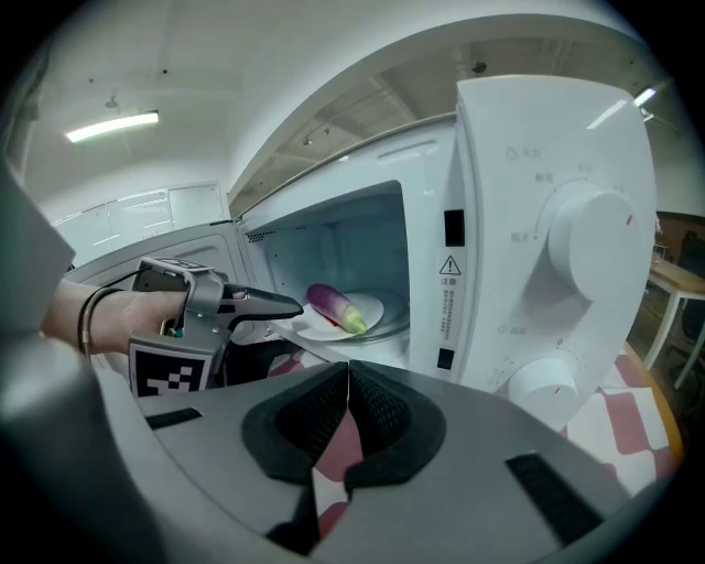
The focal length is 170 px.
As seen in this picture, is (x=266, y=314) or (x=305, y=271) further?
(x=305, y=271)

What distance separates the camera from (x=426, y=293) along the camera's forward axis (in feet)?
0.389

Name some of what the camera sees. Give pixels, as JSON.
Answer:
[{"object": "microwave", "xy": [551, 243]}]

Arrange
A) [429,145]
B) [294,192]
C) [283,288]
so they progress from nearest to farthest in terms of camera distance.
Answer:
[429,145] < [294,192] < [283,288]

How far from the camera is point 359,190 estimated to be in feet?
0.403

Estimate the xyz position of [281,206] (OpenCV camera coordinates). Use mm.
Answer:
(-84, -87, 182)

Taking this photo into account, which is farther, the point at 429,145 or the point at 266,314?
the point at 266,314

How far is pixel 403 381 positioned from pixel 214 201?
146.74 inches

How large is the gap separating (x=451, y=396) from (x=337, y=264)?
0.447 metres

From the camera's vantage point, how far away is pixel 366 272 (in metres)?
0.457

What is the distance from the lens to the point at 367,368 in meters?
0.095

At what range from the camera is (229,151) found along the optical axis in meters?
2.172

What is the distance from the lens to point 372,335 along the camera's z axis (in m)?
0.225

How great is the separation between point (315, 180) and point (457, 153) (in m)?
0.119

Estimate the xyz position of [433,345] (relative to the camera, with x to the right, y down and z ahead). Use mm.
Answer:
(68, 56, 126)

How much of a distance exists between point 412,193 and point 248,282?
1.008 feet

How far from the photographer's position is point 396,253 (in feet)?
1.251

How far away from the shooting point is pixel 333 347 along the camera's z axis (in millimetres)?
228
